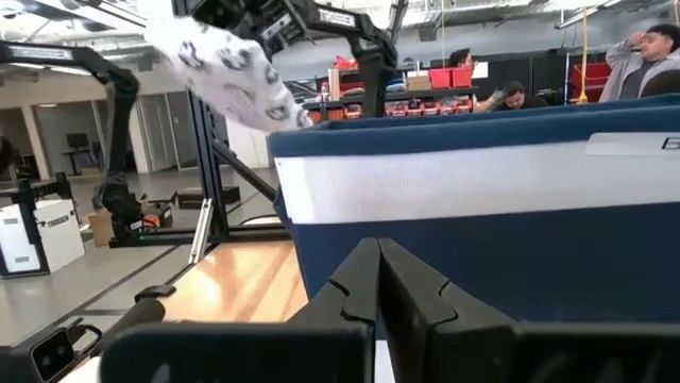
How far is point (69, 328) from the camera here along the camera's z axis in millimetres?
411

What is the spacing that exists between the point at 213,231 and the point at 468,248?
727 millimetres

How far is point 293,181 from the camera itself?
146 mm

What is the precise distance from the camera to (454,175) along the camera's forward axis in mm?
132

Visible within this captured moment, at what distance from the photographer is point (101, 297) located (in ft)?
7.721

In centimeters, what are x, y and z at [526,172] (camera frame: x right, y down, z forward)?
(7.1, -0.8, 13.0)

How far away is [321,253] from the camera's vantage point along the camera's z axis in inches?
5.99

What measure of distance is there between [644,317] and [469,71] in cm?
224.7

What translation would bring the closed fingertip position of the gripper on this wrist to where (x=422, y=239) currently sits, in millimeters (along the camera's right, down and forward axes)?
(23, 1, 34)

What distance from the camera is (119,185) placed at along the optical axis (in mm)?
790

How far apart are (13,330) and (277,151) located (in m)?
2.866

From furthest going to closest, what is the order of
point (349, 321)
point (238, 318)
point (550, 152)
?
point (238, 318)
point (550, 152)
point (349, 321)

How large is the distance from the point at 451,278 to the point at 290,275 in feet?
1.594

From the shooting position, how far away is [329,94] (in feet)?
8.829

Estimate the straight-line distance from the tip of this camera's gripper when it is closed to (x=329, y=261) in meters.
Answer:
0.048

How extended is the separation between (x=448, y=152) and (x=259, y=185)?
2.169ft

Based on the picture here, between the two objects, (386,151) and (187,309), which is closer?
(386,151)

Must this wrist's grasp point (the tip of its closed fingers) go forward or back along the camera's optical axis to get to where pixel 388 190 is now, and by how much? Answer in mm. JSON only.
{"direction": "forward", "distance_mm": 28}

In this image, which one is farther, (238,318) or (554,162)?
(238,318)

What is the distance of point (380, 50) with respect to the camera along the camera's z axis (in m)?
0.700

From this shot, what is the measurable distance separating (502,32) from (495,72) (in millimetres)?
535

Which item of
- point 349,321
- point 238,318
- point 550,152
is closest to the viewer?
point 349,321

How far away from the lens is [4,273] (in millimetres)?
2751

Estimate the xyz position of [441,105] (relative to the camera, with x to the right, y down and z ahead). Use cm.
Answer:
(64.1, -55.8, 220.0)

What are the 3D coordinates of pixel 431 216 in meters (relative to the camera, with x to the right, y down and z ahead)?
(0.037, 0.010, 0.139)

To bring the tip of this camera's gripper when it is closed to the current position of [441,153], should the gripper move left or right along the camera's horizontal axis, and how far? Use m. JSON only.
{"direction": "right", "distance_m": 0.027}

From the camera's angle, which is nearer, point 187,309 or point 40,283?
point 187,309
